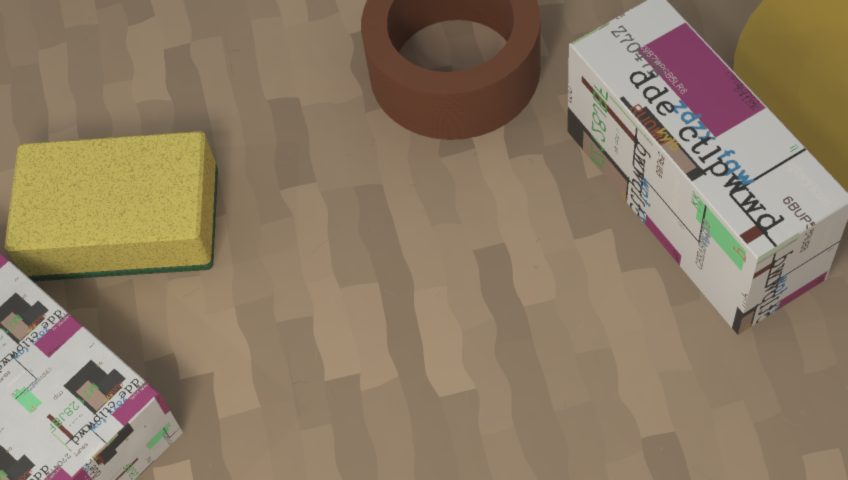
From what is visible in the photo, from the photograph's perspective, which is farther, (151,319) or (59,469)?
(151,319)

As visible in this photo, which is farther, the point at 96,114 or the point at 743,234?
the point at 96,114

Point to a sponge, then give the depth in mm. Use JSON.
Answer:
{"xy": [113, 207], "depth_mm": 810}

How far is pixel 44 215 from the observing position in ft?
2.661

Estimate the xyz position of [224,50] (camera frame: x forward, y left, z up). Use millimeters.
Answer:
(910, 127, 121)

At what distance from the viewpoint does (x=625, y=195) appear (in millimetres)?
827

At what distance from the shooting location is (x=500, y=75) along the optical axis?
825 millimetres

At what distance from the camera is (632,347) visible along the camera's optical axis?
0.786 meters

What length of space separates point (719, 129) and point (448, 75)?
0.166m

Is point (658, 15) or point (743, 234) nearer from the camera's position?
point (743, 234)

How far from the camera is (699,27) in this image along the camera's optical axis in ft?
2.922

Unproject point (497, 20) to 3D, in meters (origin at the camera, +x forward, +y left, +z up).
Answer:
(0.889, -0.046, 0.137)

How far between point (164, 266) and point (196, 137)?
77mm

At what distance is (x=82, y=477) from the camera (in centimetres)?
72.2

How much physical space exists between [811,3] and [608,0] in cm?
12.5

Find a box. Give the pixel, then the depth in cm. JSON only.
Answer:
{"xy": [703, 163], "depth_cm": 73.9}

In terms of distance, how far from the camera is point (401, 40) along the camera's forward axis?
89.5cm

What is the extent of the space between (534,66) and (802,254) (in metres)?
0.205

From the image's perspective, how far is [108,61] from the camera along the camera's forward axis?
0.913 m
